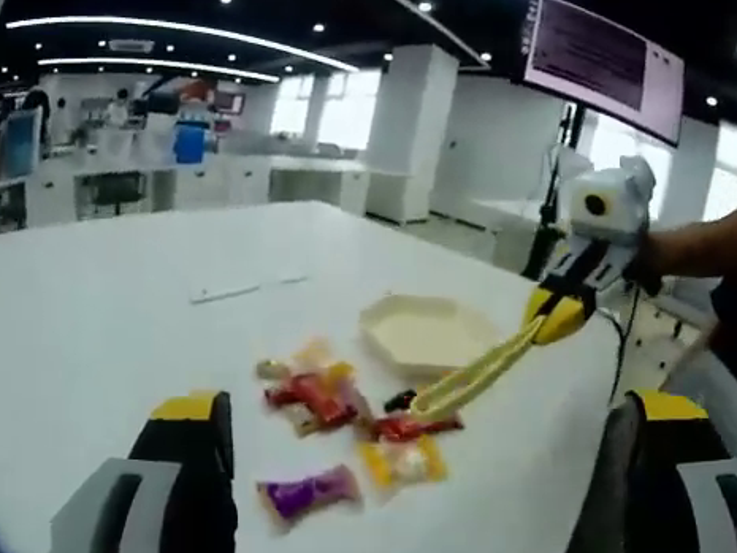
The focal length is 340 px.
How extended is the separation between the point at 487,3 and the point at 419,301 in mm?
3654

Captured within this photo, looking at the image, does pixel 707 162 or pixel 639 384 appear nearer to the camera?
pixel 639 384

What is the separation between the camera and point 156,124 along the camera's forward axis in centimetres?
186.9

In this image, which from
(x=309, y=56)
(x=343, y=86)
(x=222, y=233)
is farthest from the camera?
(x=343, y=86)

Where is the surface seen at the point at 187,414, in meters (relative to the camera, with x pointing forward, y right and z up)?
(0.087, -0.058, -0.043)

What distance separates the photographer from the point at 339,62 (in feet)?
16.64

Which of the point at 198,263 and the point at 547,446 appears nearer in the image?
the point at 547,446

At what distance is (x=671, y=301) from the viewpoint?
1.79 meters

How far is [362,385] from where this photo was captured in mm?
392

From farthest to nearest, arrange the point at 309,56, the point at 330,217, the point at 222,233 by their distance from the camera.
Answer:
the point at 309,56
the point at 330,217
the point at 222,233

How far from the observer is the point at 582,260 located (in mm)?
276

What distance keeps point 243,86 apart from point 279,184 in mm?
3856

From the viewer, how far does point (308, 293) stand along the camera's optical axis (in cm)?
60.2

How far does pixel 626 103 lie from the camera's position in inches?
26.17

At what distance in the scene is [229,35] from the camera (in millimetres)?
3857

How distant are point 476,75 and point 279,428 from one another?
5.50 meters

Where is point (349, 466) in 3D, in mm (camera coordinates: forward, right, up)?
(277, -24, -176)

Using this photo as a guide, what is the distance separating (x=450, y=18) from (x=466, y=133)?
1.94 meters

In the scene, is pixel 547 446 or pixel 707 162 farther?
pixel 707 162

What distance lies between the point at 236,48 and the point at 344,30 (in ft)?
7.64

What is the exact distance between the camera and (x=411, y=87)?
4.05 metres

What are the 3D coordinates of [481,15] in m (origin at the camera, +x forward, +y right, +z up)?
(2.776, 1.139, 2.951)

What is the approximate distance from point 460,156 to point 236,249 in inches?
186.41
